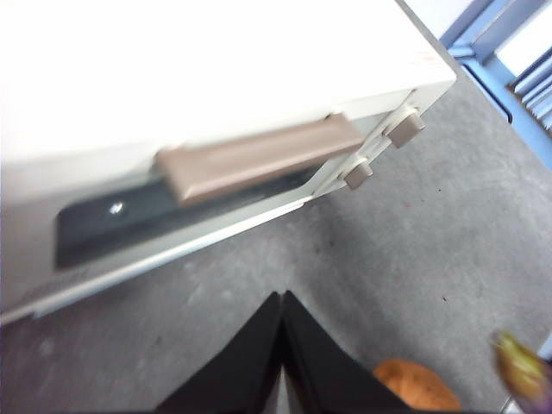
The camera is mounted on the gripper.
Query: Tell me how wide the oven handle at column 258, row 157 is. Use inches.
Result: 1.1 inches
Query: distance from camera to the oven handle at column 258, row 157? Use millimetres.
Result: 207 millimetres
